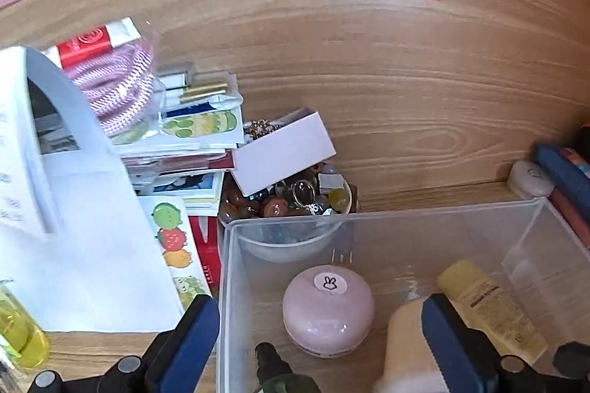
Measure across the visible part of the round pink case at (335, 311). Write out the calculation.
Physical size ~ 6.0 cm
Edge pixels: (282, 311), (375, 311)
Size in pixels = 375 - 282 = 93 px
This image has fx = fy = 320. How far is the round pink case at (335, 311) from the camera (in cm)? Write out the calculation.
Depth = focal length * physical size / size in pixels = 320 * 6.0 / 93 = 20.6 cm
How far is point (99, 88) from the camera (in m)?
0.139
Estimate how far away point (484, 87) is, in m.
0.292
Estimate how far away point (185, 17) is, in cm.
19.5
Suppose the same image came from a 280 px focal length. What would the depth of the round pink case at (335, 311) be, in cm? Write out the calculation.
Depth = focal length * physical size / size in pixels = 280 * 6.0 / 93 = 18.1 cm
